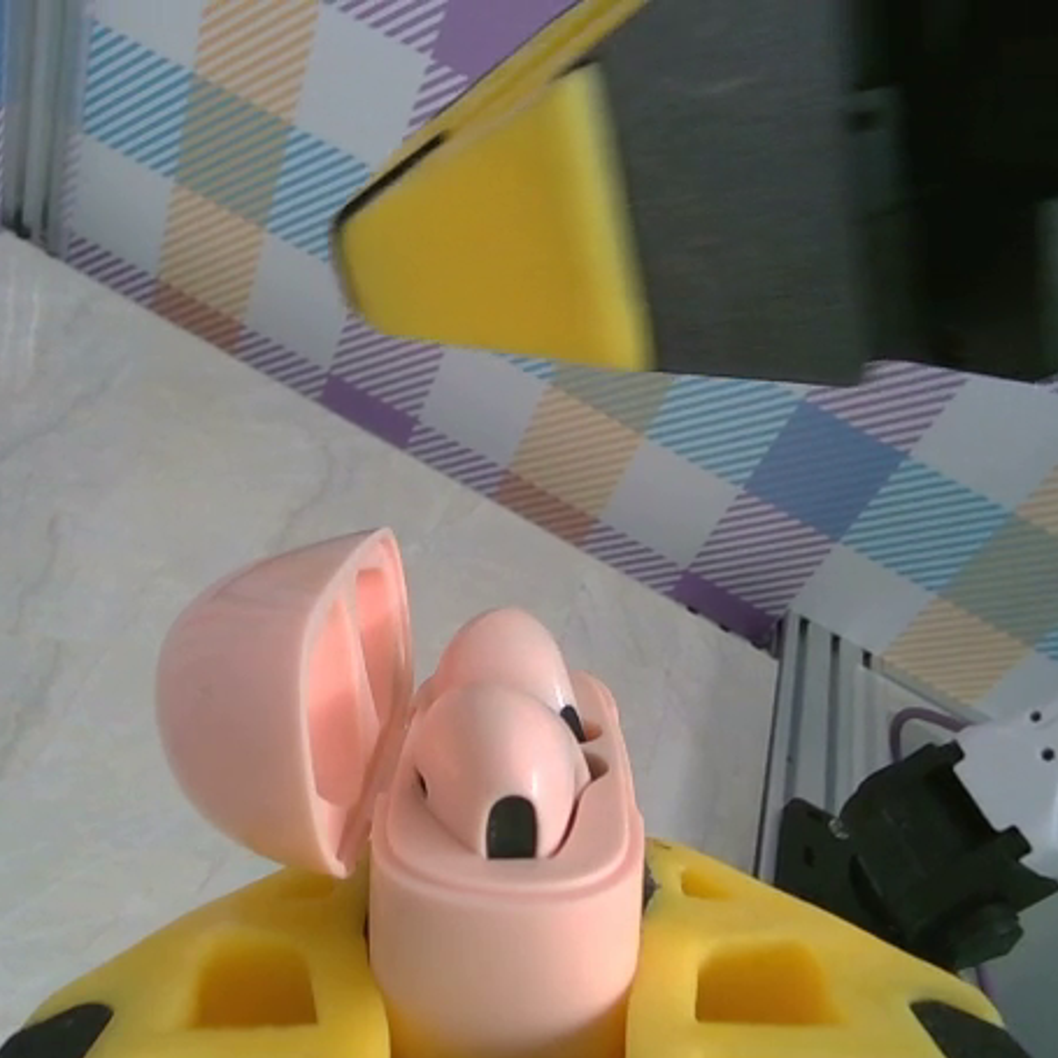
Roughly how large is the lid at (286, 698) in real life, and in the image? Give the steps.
Real size: about 2.5 cm
Opposite edges: (286, 554), (286, 863)
Apparent size = 863 - 554 = 309 px
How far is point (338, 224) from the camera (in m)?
0.123
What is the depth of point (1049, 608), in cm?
69.8
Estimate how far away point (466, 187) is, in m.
0.109
